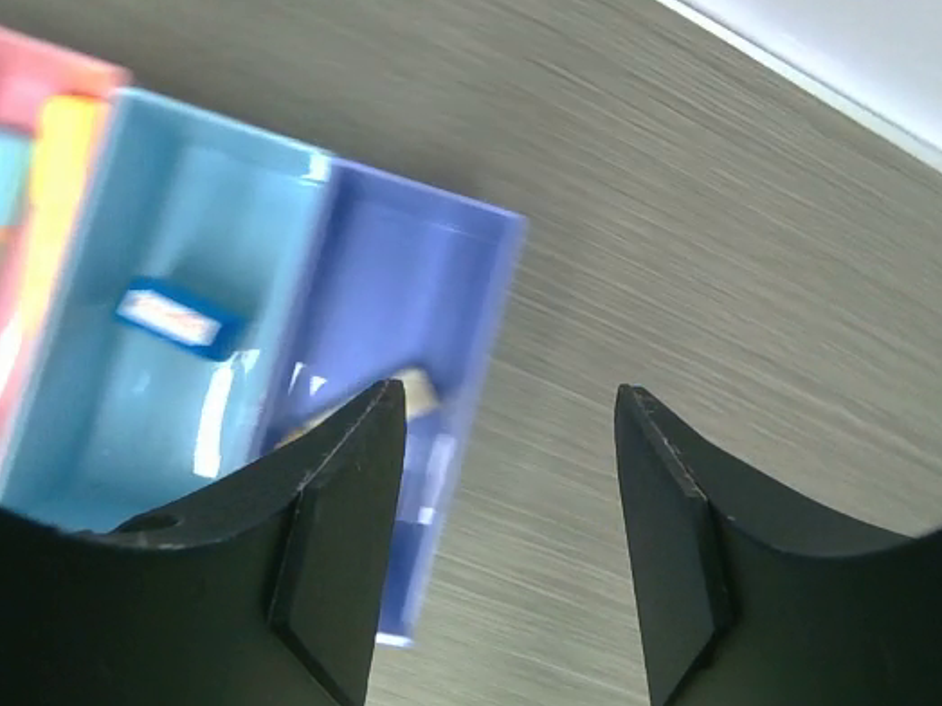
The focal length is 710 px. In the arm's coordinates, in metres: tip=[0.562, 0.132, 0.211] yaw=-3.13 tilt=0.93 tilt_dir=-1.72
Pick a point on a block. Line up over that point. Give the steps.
Block: pixel (179, 317)
Where the gripper would land: (431, 362)
Offset right in the picture ~ -0.097 m
Offset up in the picture ~ 0.018 m
Picture right, in the arm's axes = (cos(yaw), sin(yaw)) = (cos(-3.13), sin(-3.13)) = (-1.000, -0.012)
Picture up, in the arm's axes = (-sin(yaw), cos(yaw)) = (0.012, -1.000)
Move = offset right * picture right + offset up * picture up = -0.097 * (-1.000, -0.012) + 0.018 * (0.012, -1.000) = (0.097, -0.017) m
Target = tip + move = (0.562, 0.132) + (0.097, -0.017) = (0.659, 0.115) m
Distance to move = sqrt(0.097**2 + (-0.017)**2) = 0.098 m
Lined up before the move (within 0.02 m)? 0.098 >= 0.02, so no
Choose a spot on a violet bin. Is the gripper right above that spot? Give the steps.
Violet bin: pixel (456, 265)
Where the gripper would land: (431, 362)
Offset right in the picture ~ 0.012 m
Offset up in the picture ~ 0.046 m
Picture right, in the arm's axes = (cos(yaw), sin(yaw)) = (cos(-3.13), sin(-3.13)) = (-1.000, -0.012)
Picture up, in the arm's axes = (-sin(yaw), cos(yaw)) = (0.012, -1.000)
Move = offset right * picture right + offset up * picture up = 0.012 * (-1.000, -0.012) + 0.046 * (0.012, -1.000) = (-0.011, -0.046) m
Target = tip + move = (0.562, 0.132) + (-0.011, -0.046) = (0.551, 0.086) m
Distance to move = sqrt((-0.011)**2 + (-0.046)**2) = 0.047 m
Lined up (within 0.02 m)? 0.047 >= 0.02, so no
